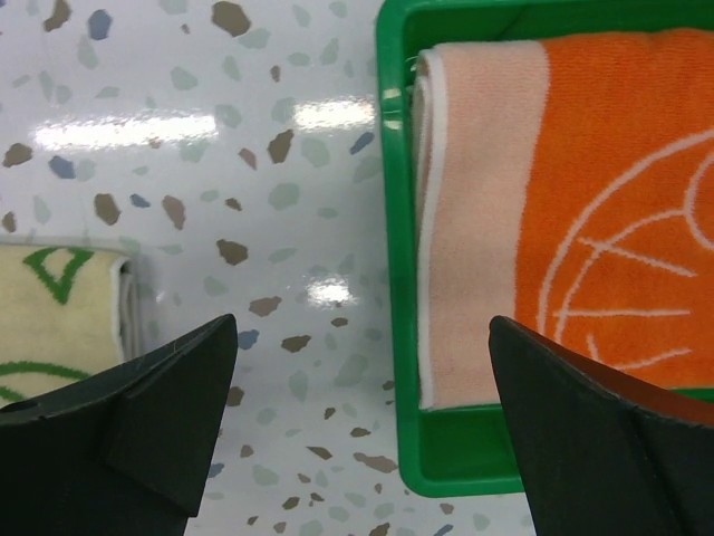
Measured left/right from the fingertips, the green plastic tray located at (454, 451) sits 0.05 meters right.
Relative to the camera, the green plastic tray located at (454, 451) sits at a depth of 0.25 meters.
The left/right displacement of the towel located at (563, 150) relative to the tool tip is 0.09 meters right.
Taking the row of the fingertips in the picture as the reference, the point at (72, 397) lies below it.
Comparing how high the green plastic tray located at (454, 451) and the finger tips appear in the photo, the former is lower.
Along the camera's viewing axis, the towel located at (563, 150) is 0.19 meters out.
